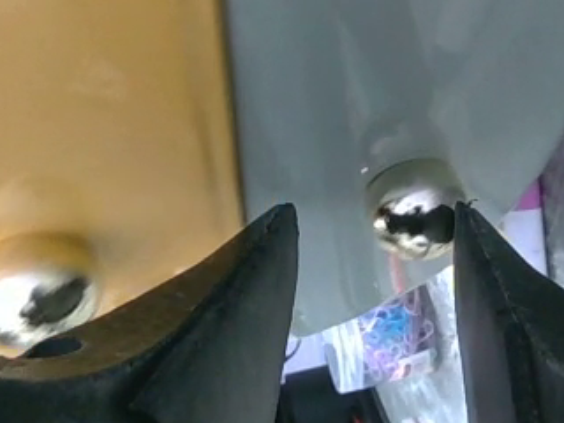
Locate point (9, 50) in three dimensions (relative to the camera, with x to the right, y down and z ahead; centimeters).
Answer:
(-3.8, -2.3, 10.4)

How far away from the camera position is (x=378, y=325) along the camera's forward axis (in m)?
0.373

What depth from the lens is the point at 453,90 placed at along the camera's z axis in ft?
0.431

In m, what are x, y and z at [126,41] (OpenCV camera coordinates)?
(-0.023, -0.026, 0.107)

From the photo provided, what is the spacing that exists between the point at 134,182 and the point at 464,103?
0.065 metres

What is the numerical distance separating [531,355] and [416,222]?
79 mm

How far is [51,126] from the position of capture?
0.118 metres

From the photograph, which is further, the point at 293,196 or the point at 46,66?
the point at 293,196

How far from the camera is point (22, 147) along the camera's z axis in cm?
12.0

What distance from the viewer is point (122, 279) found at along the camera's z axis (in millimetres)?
155

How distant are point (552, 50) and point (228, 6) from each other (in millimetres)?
64

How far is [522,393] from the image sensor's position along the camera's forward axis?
65 mm

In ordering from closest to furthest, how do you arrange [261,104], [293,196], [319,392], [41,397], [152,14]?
[41,397] < [152,14] < [261,104] < [293,196] < [319,392]

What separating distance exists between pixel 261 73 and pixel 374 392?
1.748 ft

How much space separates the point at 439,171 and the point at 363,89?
0.032 m

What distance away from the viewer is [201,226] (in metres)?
0.147

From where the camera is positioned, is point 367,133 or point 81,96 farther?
point 367,133

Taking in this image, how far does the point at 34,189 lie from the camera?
0.422 ft

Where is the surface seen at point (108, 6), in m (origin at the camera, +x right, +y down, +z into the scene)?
(-0.024, -0.029, 0.101)

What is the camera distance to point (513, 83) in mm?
133

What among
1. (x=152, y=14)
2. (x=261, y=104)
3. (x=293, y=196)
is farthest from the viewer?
(x=293, y=196)

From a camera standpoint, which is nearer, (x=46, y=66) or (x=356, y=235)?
(x=46, y=66)
